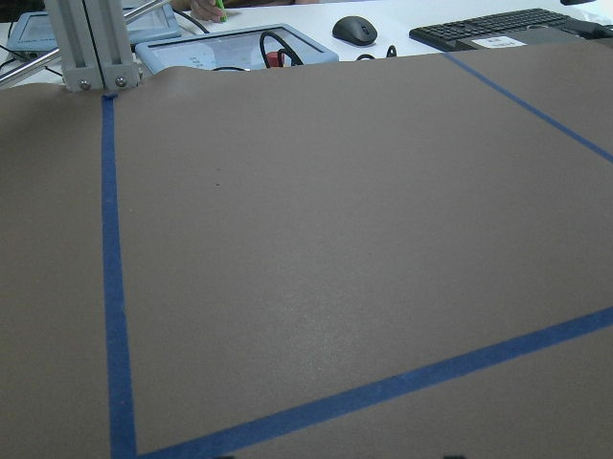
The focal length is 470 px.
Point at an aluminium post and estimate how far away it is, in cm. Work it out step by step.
Pixel: (91, 43)
Endpoints: (59, 51), (127, 34)
Size in pixels = √((127 − 59)² + (51 − 34)²) = 70 px
True size ≈ 6.4 cm
Distance from the camera = focal length × true size / size in pixels = 470 × 6.4 / 70 = 43.0 cm
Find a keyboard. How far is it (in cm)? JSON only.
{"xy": [488, 24], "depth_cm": 86.9}
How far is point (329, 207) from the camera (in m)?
0.326
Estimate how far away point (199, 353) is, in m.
0.228
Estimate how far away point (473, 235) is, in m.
0.308
